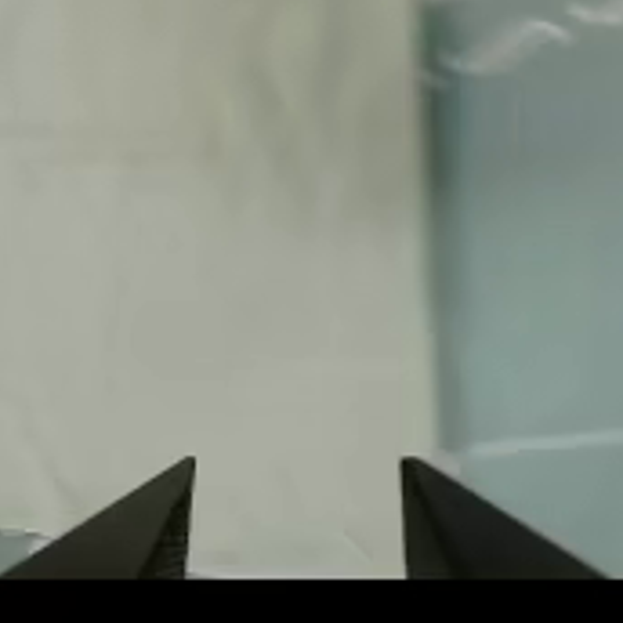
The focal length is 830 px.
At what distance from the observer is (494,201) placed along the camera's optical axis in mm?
238

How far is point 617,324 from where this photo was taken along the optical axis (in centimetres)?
23.1

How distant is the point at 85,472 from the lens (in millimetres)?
364

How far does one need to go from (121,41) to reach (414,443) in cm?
17.3

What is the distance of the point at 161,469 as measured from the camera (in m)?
0.340

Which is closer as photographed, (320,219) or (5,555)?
(320,219)

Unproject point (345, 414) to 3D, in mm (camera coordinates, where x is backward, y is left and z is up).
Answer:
(-286, -12, -36)

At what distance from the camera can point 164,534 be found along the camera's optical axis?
160 millimetres

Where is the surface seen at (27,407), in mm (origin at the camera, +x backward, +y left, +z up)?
(-371, 128, -43)

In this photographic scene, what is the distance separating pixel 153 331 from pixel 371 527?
0.110 metres

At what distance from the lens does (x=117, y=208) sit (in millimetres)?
312

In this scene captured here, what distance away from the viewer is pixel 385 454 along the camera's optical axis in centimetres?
28.2

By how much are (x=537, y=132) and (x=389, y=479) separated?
0.126 meters

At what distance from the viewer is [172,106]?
288mm

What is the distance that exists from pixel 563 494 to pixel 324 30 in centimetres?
15.8

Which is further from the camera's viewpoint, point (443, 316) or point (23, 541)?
point (23, 541)

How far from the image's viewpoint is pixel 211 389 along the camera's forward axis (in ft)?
1.025

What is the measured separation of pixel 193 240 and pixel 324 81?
3.04 inches

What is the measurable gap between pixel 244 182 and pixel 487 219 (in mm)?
85

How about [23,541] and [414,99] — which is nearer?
[414,99]

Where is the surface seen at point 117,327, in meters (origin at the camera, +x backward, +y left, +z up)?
(-0.328, 0.077, -0.006)
